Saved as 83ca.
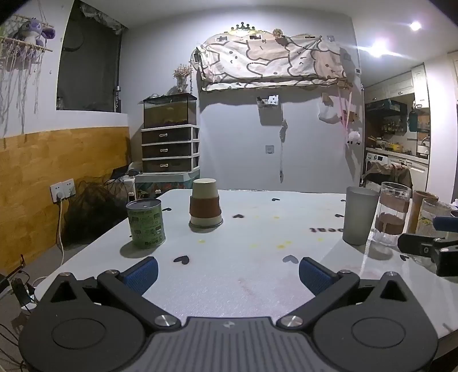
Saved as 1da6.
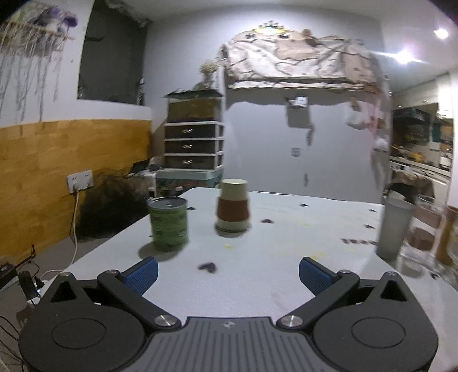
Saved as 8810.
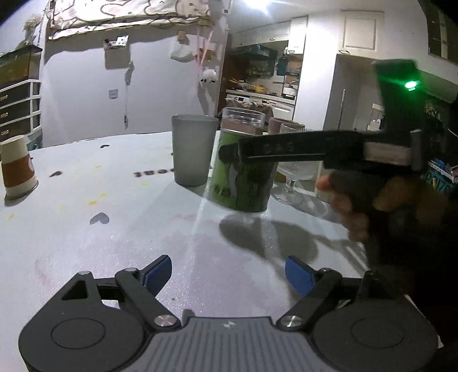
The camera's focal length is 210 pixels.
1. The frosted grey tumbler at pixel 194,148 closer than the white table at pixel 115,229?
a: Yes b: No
b
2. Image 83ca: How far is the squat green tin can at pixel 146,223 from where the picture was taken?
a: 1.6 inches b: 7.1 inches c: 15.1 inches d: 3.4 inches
c
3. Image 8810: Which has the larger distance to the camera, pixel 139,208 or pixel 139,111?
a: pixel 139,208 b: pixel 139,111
b
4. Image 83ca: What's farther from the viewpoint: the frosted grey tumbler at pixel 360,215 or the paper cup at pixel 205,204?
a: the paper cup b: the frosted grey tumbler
a
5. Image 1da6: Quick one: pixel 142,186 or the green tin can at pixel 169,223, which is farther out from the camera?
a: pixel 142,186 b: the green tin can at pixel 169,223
a
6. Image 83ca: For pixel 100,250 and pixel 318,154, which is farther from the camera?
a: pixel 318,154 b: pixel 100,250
a
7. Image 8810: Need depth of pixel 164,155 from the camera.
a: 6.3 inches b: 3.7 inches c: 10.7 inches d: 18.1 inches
d
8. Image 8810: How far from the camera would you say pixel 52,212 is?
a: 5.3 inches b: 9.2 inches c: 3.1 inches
b
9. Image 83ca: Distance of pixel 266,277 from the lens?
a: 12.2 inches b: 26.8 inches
a
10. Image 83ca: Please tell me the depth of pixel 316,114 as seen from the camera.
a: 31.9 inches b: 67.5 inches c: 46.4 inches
c
